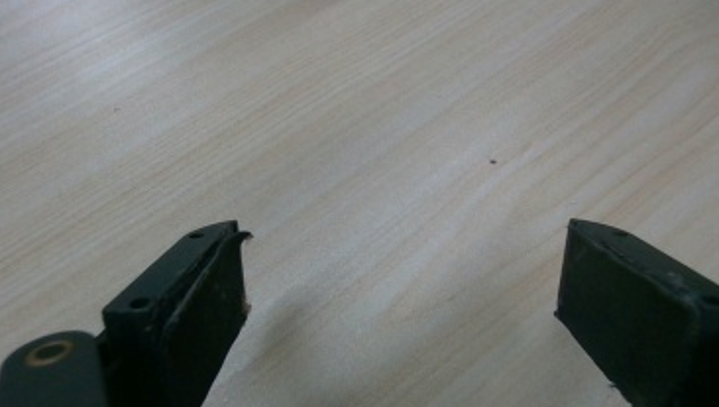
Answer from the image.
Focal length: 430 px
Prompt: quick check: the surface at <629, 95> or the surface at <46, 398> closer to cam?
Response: surface at <46, 398>

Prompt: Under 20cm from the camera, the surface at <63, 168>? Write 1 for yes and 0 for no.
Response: 1

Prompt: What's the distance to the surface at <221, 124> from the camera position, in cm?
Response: 14.9

